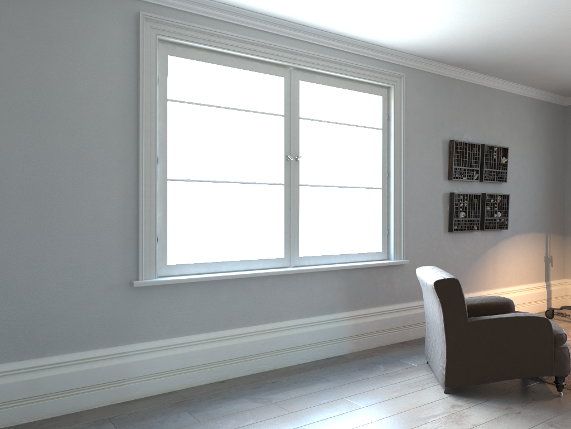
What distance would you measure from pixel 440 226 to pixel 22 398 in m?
3.96

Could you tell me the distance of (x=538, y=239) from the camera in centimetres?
620

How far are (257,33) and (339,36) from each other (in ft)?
2.57

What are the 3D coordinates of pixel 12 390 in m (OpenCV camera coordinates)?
(-1.57, 1.03, 2.84)

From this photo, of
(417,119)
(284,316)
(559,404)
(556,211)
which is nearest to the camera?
(559,404)

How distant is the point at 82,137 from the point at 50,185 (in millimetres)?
354

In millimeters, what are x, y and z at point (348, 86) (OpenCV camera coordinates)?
(562, -1118, 4432)

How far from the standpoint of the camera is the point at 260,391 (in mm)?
3391

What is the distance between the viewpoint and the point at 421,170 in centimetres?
494

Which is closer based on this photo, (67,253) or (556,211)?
(67,253)

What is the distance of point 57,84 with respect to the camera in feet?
9.92

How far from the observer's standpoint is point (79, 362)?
307cm

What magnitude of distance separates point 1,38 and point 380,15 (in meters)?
2.60

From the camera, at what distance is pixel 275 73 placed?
3.98m

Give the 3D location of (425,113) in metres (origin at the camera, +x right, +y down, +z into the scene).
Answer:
(1.40, -0.98, 4.97)

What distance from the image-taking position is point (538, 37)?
427 cm

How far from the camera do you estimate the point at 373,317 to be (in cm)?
452

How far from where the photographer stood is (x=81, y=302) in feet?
10.2

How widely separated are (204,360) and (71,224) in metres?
1.32

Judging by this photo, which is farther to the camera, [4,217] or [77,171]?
[77,171]

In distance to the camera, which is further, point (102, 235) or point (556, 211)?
point (556, 211)

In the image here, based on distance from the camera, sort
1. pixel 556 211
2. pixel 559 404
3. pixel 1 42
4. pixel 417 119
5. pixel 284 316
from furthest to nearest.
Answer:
1. pixel 556 211
2. pixel 417 119
3. pixel 284 316
4. pixel 559 404
5. pixel 1 42

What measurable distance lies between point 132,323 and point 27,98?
1.55 m
